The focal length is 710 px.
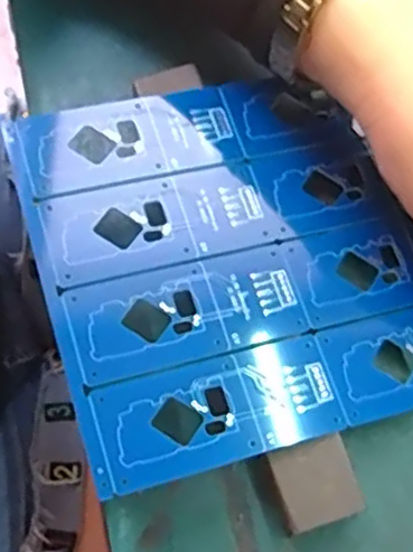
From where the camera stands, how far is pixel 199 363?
262mm

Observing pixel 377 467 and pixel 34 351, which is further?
pixel 34 351

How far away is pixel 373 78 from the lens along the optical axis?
10.17 inches

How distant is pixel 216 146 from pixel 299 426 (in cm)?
12.7

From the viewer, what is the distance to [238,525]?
25.9 cm

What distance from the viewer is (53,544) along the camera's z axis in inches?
15.22

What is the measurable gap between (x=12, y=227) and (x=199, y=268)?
204mm

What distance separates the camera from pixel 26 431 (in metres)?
0.40

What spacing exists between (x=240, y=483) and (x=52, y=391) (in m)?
0.19

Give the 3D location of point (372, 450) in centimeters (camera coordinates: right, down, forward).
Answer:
(6.4, 6.8, 26.9)

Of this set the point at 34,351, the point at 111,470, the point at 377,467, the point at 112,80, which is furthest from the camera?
the point at 34,351

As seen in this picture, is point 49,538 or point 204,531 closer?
point 204,531

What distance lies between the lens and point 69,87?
14.14 inches

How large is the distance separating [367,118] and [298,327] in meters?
0.08

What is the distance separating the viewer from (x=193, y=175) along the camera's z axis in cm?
29.9

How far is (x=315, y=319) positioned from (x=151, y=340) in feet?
0.21

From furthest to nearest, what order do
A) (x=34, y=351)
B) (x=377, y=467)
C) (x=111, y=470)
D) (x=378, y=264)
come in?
(x=34, y=351) > (x=378, y=264) > (x=377, y=467) > (x=111, y=470)

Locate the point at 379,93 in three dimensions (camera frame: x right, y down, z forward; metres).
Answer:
(0.062, -0.064, 0.258)

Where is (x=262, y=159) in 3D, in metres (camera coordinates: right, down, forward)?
(0.024, -0.049, 0.309)

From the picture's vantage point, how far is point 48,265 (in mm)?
272

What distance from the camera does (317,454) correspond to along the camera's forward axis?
0.25m

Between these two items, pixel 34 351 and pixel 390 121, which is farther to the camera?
pixel 34 351

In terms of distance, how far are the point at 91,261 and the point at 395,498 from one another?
148 millimetres
